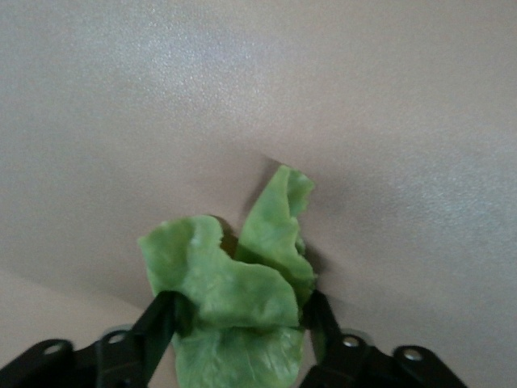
Question: Is the lettuce at (239,339) inside 7 centimeters of the manipulator's finger tips?
Answer: yes

